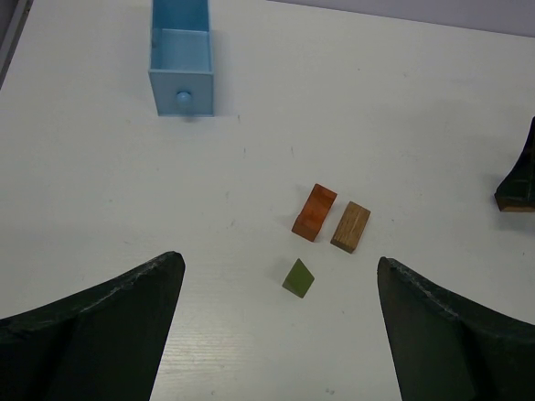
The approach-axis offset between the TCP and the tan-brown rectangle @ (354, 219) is 203mm.
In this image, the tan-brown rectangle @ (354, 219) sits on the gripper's right.
